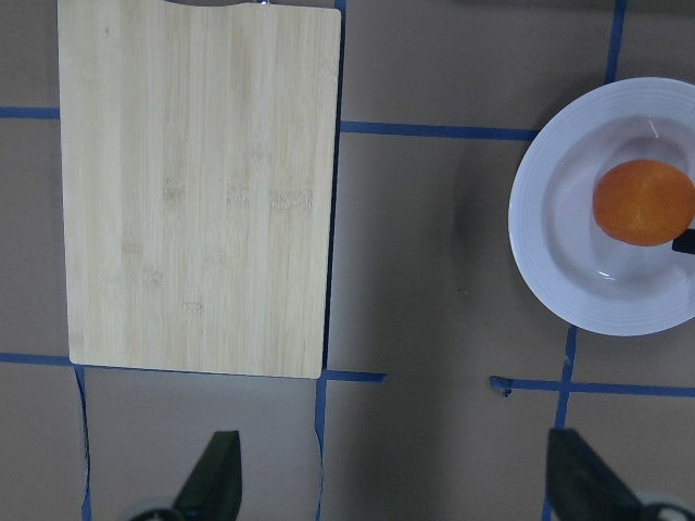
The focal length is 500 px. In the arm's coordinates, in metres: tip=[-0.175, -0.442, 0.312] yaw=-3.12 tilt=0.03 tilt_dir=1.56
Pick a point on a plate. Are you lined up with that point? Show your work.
Plate: pixel (609, 287)
Going straight down, the gripper lands at: (366, 273)
Offset right in the picture ≈ 0.223 m
Offset up in the picture ≈ -0.015 m
Picture right, in the arm's axes = (cos(yaw), sin(yaw)) = (cos(-3.12), sin(-3.12)) = (-1.000, -0.022)
Picture up, in the arm's axes = (-sin(yaw), cos(yaw)) = (0.022, -1.000)
Move = offset right · picture right + offset up · picture up = 0.223 · (-1.000, -0.022) + (-0.015) · (0.022, -1.000) = (-0.223, 0.010) m
New position = tip + move = (-0.175, -0.442) + (-0.223, 0.010) = (-0.398, -0.432) m
Distance to move = √((-0.223)² + 0.010²) = 0.223 m
Lined up (within 0.02 m)? 0.223 ≥ 0.02, so no
